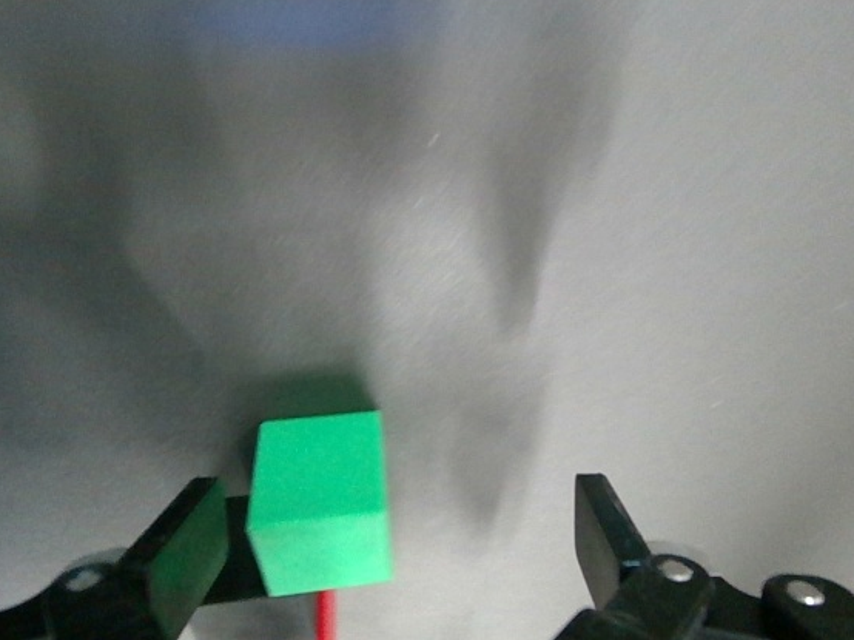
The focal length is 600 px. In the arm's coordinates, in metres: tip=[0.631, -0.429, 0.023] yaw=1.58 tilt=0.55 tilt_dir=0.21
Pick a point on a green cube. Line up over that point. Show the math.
Green cube: pixel (321, 503)
Spot straight below the gripper: (395, 444)
Offset right in the image ≈ -0.020 m
Offset up in the image ≈ 0.021 m, ignoring height (the point only appears below the landing spot because of the viewpoint)
Image right, in the arm's axes = (cos(yaw), sin(yaw)) = (cos(1.58), sin(1.58)) = (-0.009, 1.000)
Image up, in the arm's axes = (-sin(yaw), cos(yaw)) = (-1.000, -0.009)
Move = offset right × image right + offset up × image up = -0.020 × (-0.009, 1.000) + 0.021 × (-1.000, -0.009) = (-0.021, -0.020) m
New position = tip + move = (0.631, -0.429) + (-0.021, -0.020) = (0.610, -0.449) m
Length of the move = √((-0.021)² + (-0.020)²) = 0.029 m
Lined up to begin with (within 0.02 m)? 0.029 ≥ 0.02, so no
